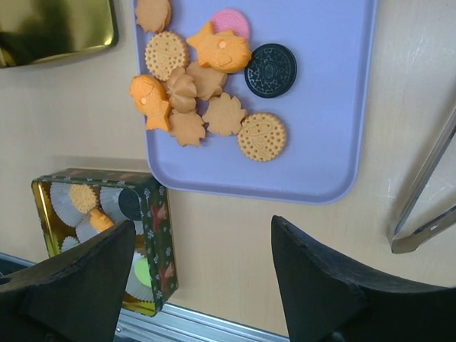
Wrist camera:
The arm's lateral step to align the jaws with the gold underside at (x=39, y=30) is 19.9 centimeters left.
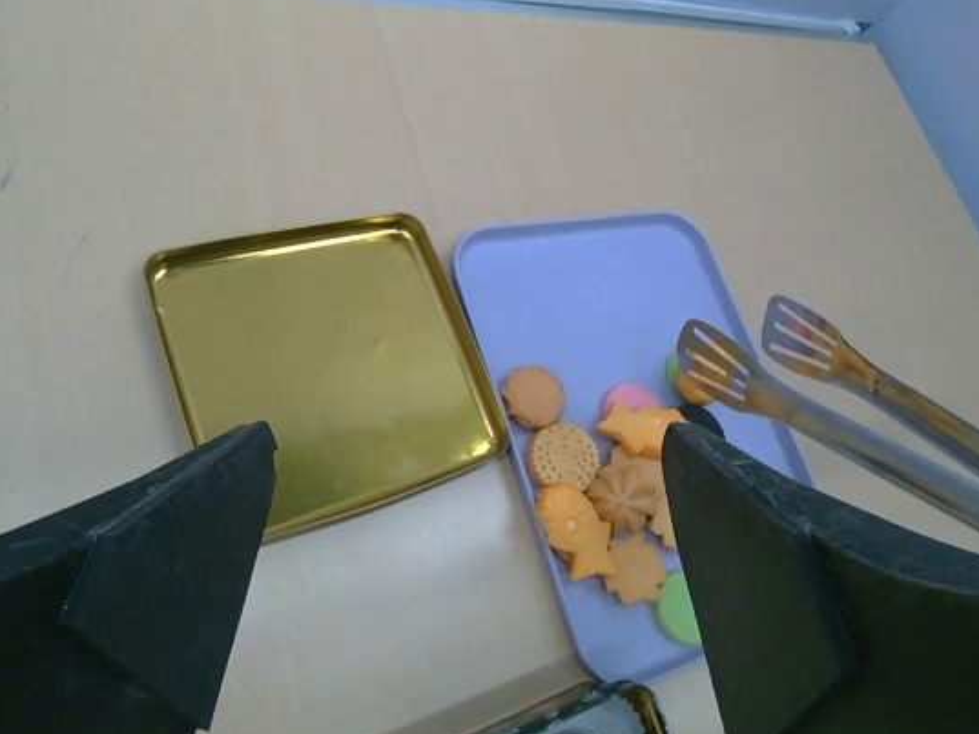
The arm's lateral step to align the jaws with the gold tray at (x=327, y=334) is 9.5 centimeters left.
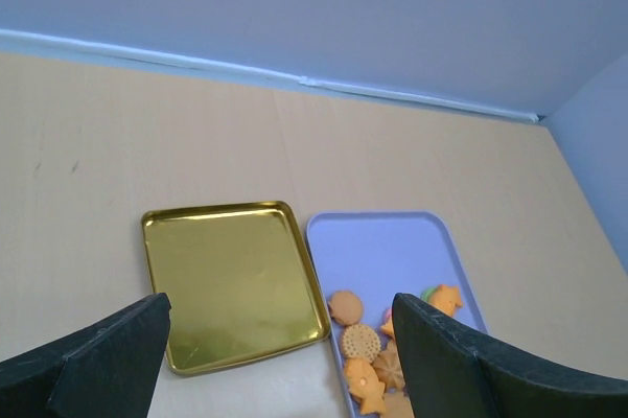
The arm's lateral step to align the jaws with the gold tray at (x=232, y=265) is 6.3 centimeters left.
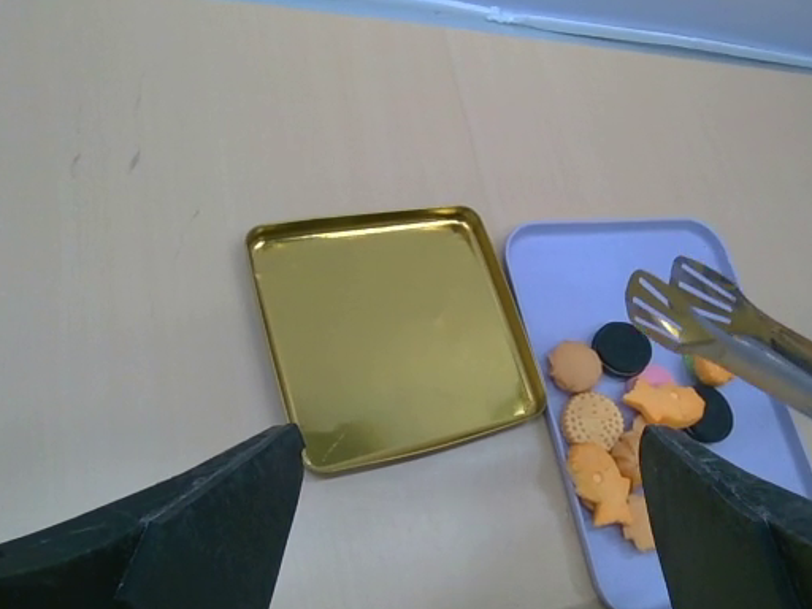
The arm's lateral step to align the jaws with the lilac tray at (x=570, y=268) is 6.8 centimeters right.
